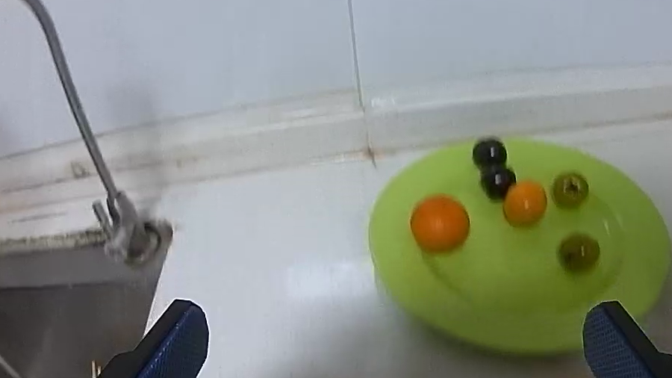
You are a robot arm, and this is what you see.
To grasp the orange fruit @ (440,225), the gripper must open about 4.0 centimeters.
Between the glossy black fruit @ (498,177) and the lime-green round plate, the nearer to the camera turns out to be the lime-green round plate.
As the crow flies, the glossy black fruit @ (498,177) to the lime-green round plate @ (502,292) is 9.6 centimeters.
